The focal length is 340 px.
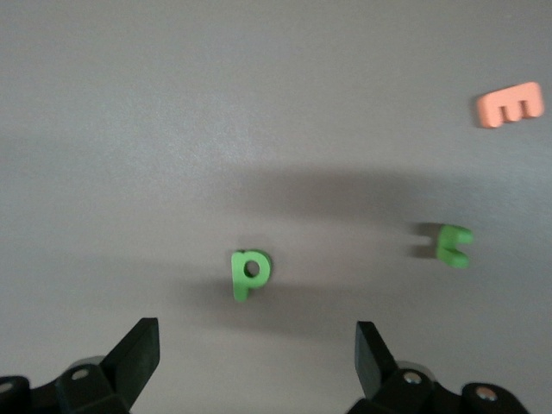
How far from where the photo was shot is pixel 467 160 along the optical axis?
211 millimetres

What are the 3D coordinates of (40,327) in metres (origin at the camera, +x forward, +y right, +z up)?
(0.238, -0.171, -0.084)

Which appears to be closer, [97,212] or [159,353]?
[159,353]

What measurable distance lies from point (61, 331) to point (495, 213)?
30.9 centimetres

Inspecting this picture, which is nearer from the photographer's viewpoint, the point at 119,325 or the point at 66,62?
the point at 66,62

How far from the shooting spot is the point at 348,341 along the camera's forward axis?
229 mm

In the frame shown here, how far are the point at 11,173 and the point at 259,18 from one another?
195 mm

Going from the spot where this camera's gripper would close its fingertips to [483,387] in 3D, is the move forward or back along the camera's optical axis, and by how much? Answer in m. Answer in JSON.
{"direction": "back", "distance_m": 0.066}

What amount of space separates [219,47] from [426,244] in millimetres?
184

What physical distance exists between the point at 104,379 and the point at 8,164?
0.639 feet

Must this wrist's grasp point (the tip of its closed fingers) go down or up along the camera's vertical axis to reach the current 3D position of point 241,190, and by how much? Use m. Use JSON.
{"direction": "up", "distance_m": 0.076}

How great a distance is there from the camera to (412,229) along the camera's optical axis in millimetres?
218

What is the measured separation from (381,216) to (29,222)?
0.240m

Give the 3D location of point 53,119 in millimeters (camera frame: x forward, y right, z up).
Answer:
(220, -150, 61)

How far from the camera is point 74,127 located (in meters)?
0.220

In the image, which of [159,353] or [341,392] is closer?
[159,353]

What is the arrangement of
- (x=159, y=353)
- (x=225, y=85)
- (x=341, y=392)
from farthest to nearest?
(x=341, y=392) → (x=225, y=85) → (x=159, y=353)

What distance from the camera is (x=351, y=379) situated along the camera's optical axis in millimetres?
233

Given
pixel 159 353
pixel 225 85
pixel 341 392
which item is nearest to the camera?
pixel 159 353

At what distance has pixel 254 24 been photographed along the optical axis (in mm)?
207

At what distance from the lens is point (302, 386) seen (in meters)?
0.235

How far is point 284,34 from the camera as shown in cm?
20.7

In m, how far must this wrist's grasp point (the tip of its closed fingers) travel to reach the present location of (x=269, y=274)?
0.059

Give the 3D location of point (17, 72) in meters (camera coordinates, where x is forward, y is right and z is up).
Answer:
(0.217, -0.171, 0.090)

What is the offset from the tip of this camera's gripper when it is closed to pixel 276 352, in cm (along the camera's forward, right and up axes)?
(6.8, 0.9, -3.7)

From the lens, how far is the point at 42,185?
0.225 meters

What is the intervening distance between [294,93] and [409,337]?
0.180 metres
